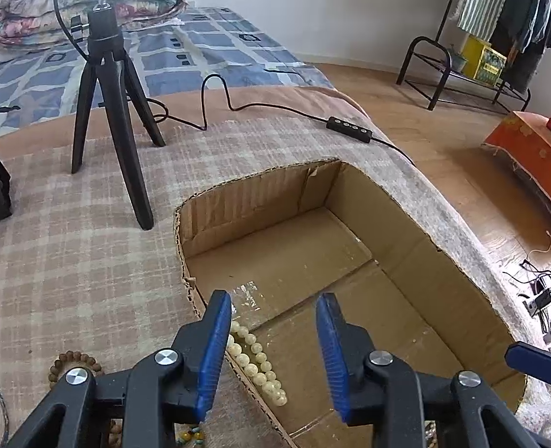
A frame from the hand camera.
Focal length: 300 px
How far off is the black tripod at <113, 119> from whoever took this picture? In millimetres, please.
Approximately 219 millimetres.
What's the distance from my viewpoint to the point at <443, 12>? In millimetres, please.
1522 millimetres from the camera.
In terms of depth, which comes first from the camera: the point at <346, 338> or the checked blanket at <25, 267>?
I'd say the point at <346, 338>.
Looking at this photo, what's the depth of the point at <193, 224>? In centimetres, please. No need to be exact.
About 22 centimetres.
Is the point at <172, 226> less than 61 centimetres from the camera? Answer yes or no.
Yes
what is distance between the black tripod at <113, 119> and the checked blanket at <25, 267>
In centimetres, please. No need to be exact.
approx 16 centimetres
